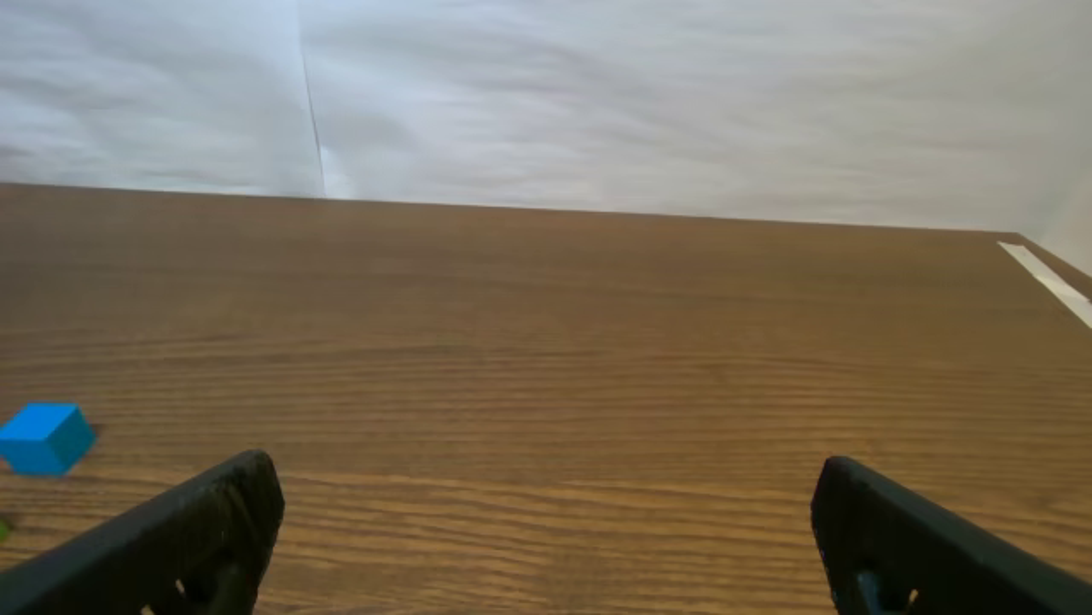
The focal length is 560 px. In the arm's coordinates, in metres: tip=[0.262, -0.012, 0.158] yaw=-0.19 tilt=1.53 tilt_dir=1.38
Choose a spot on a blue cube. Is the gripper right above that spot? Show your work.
Blue cube: pixel (41, 438)
Going straight down, the gripper lands: below the picture
Error right in the picture ≈ -0.257 m
Error up in the picture ≈ 0.139 m
Picture right, in the arm's axes = (cos(yaw), sin(yaw)) = (cos(-0.19), sin(-0.19)) = (0.982, -0.189)
Picture up, in the arm's axes = (-sin(yaw), cos(yaw)) = (0.189, 0.982)
Move = error right * picture right + error up * picture up = -0.257 * (0.982, -0.189) + 0.139 * (0.189, 0.982) = (-0.226, 0.185) m
New position = tip + move = (0.262, -0.012) + (-0.226, 0.185) = (0.036, 0.173) m
Length of the move = sqrt((-0.226)^2 + 0.185^2) = 0.292 m
Lined up (within 0.02 m)? 0.292 >= 0.02, so no
